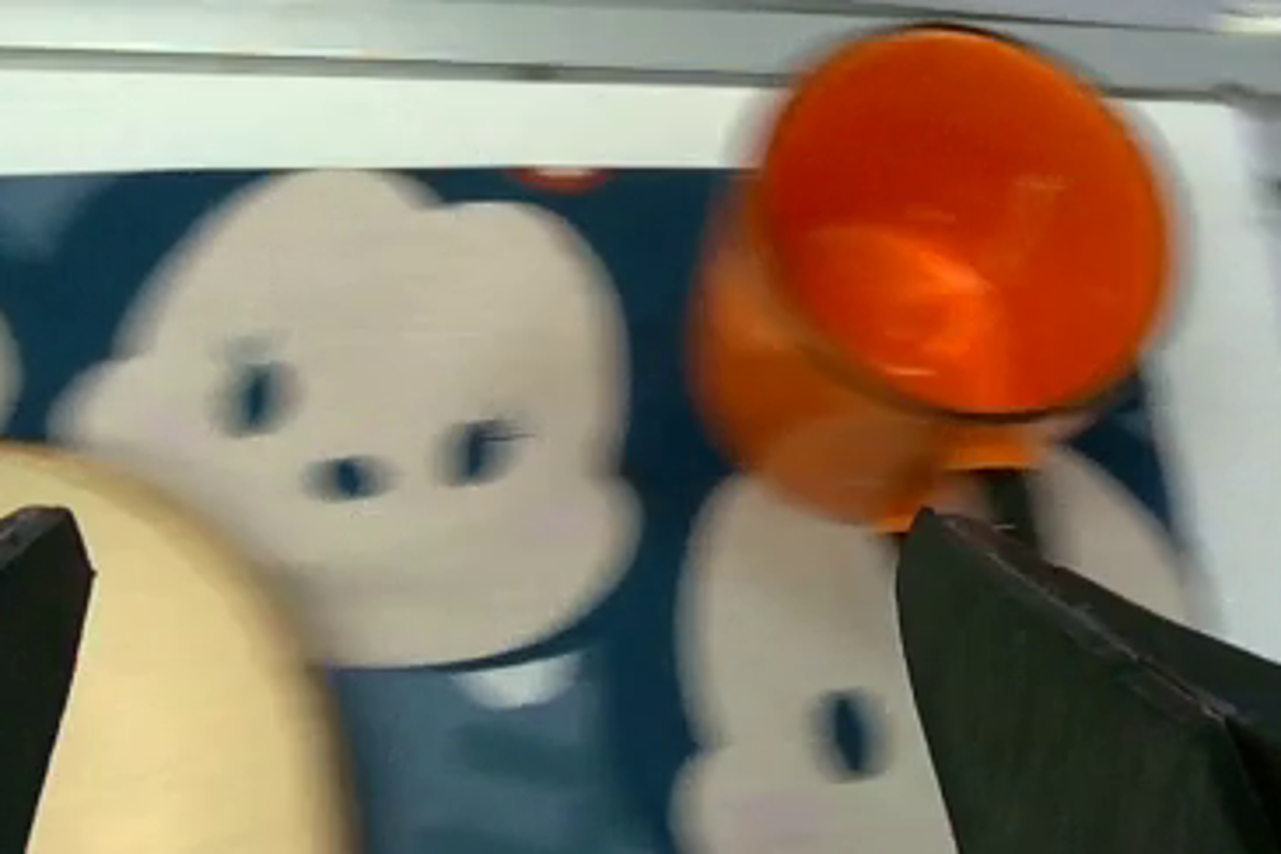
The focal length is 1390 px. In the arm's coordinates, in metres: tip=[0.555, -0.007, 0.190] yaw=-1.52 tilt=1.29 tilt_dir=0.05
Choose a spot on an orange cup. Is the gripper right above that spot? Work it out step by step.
Orange cup: pixel (932, 264)
Going straight down, the gripper lands at: (478, 766)
Error right in the image ~ 0.114 m
Error up in the image ~ 0.120 m
Image right, in the arm's axes = (cos(yaw), sin(yaw)) = (cos(-1.52), sin(-1.52)) = (0.051, -0.999)
Image up, in the arm's axes = (-sin(yaw), cos(yaw)) = (0.999, 0.051)
Move = error right * image right + error up * image up = 0.114 * (0.051, -0.999) + 0.120 * (0.999, 0.051) = (0.126, -0.108) m
Target = tip + move = (0.555, -0.007) + (0.126, -0.108) = (0.681, -0.115) m
Length of the move = sqrt(0.126**2 + (-0.108)**2) = 0.166 m
Lined up (within 0.02 m)? 0.166 >= 0.02, so no
